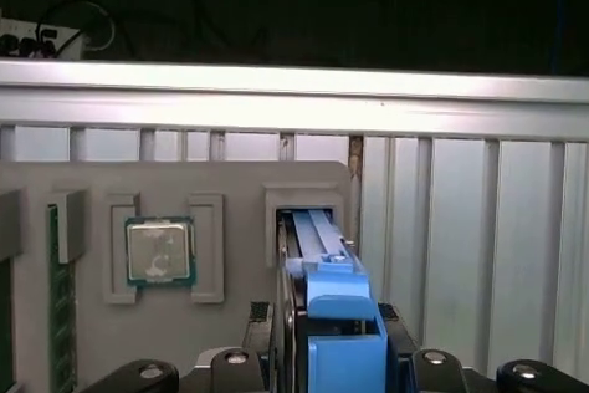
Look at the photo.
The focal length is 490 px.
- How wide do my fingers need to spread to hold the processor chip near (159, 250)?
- around 1.4 in
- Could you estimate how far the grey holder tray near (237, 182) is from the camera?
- around 10.7 in
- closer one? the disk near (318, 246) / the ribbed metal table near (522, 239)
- the disk
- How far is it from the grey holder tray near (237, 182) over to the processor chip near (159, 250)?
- around 2.2 in
